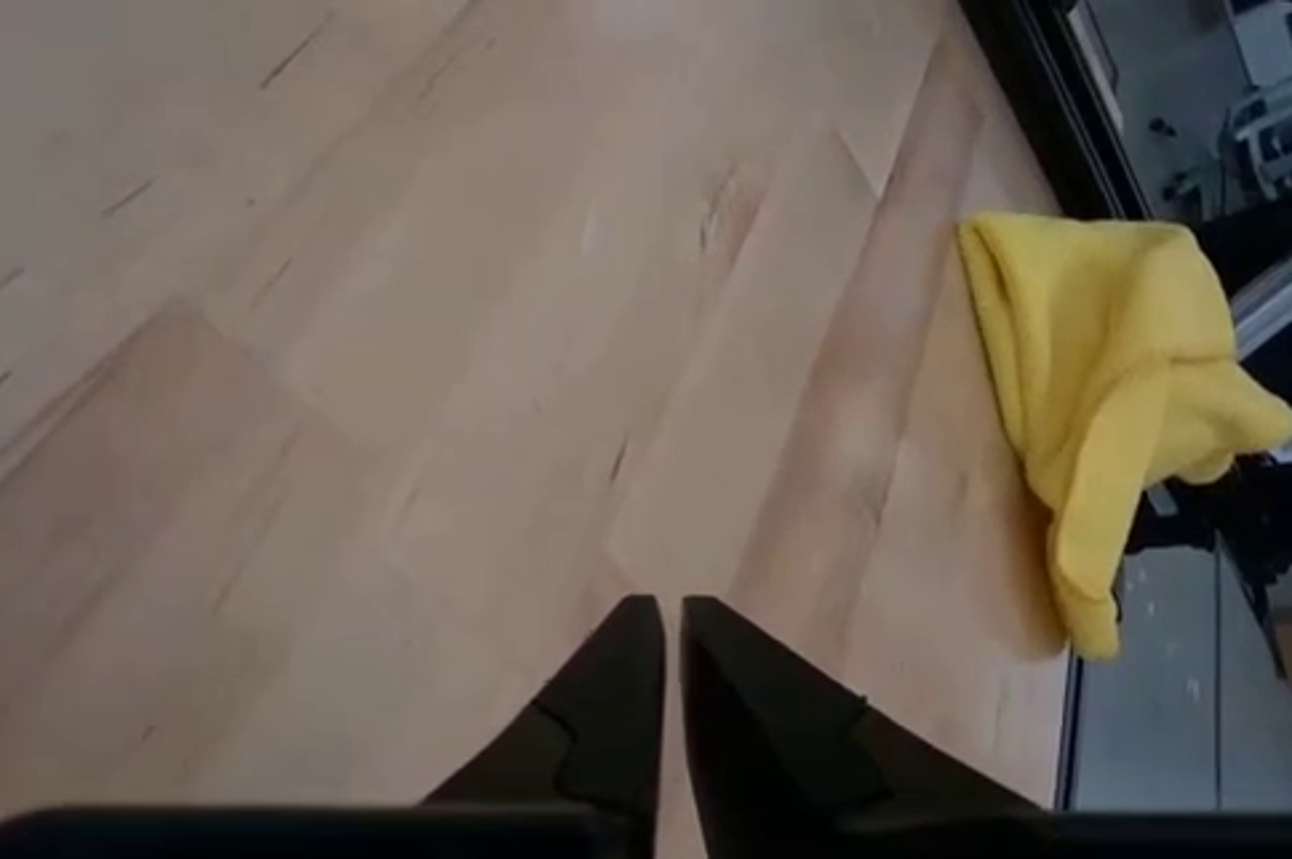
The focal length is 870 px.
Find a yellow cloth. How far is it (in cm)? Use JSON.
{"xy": [1135, 409], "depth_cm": 32.8}
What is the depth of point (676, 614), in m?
0.195
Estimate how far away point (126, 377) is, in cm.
12.7
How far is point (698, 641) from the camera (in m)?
0.089
